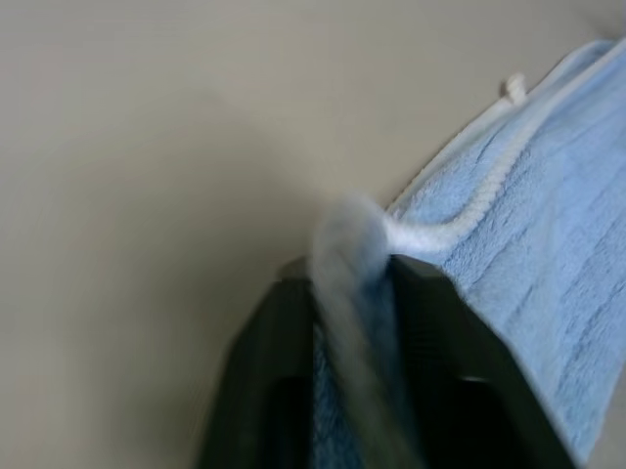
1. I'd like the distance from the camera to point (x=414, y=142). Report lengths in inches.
6.1 inches.
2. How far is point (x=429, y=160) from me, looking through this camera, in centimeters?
14.8 centimeters.
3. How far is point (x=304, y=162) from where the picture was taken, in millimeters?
139 millimeters.
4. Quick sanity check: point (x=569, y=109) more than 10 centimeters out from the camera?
Yes.
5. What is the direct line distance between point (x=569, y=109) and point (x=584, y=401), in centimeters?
13.8 centimeters.
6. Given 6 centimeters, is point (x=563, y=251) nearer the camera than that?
No.
